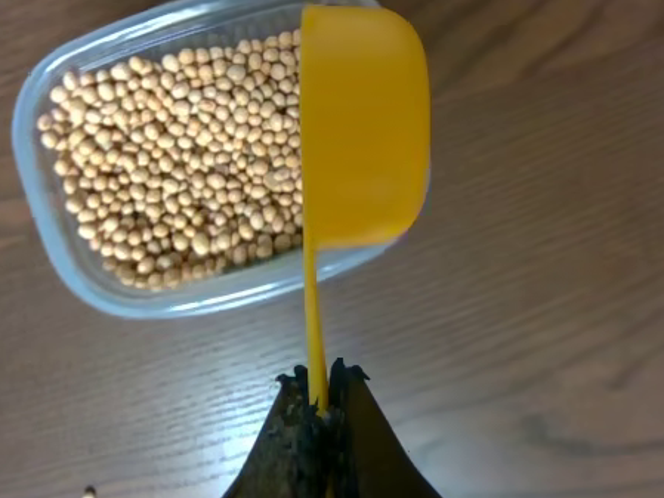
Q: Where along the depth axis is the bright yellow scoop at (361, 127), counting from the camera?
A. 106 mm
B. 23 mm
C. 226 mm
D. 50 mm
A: A.
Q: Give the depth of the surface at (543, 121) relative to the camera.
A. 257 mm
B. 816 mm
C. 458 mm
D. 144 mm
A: A.
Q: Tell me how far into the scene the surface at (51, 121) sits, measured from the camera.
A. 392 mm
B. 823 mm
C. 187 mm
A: C.
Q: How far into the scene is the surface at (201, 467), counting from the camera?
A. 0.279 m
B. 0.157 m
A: A.
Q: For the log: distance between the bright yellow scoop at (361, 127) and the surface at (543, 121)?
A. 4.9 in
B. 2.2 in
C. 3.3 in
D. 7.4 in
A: D.
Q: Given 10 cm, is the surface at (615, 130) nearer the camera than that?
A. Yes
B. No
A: B.
